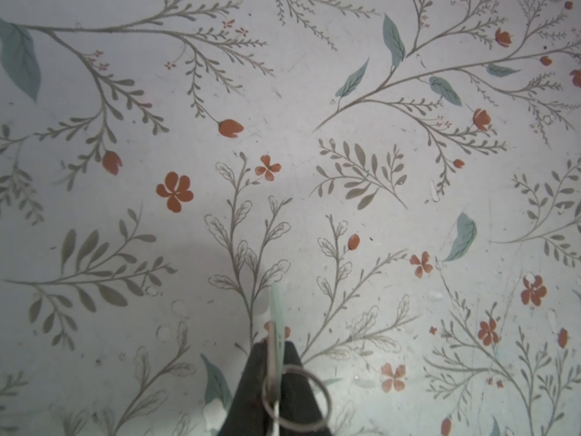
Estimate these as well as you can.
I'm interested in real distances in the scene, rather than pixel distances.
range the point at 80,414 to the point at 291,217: 12.0 cm
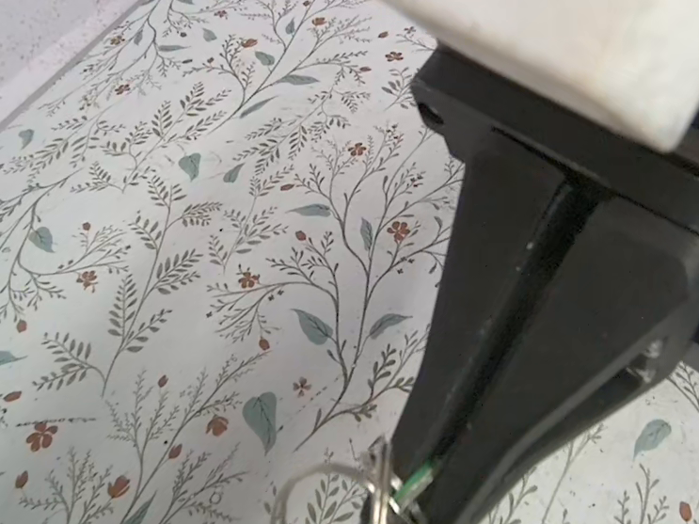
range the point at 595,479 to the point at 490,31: 30.0 cm
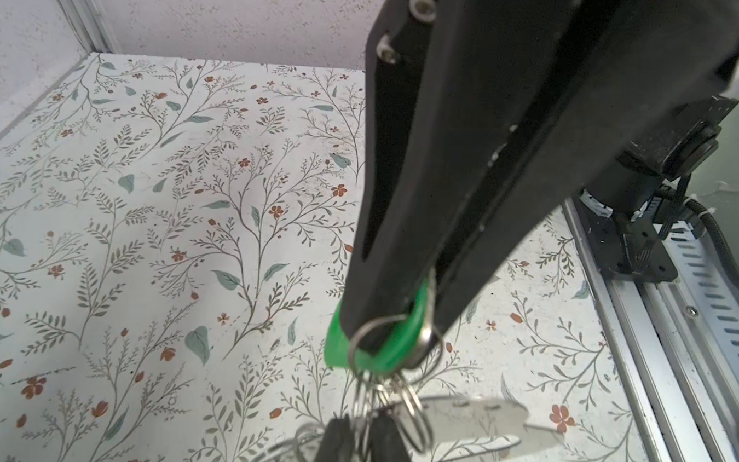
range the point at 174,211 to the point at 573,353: 41.4 cm
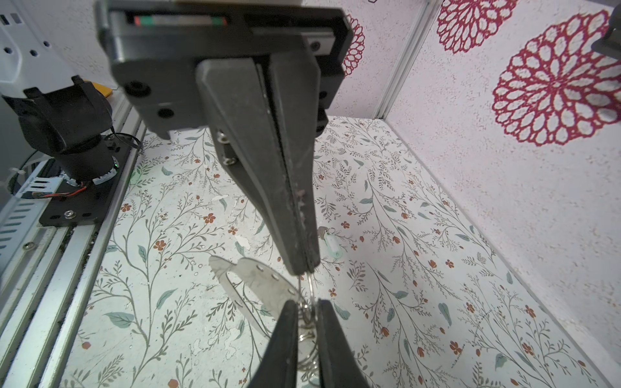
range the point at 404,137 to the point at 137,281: 77.6 cm
